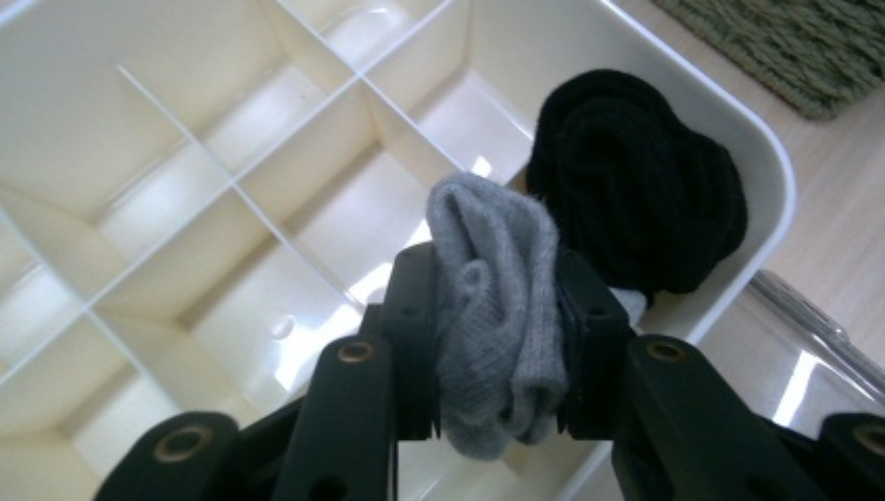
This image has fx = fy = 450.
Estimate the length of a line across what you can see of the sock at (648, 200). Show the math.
Physical span ≈ 6.5 cm
Edge pixels: (544, 102), (714, 263)
Span in the image = √((714 - 544)² + (263 - 102)²) = 234 px
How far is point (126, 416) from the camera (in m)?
0.17
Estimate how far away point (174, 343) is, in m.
0.17
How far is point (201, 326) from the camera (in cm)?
18.2
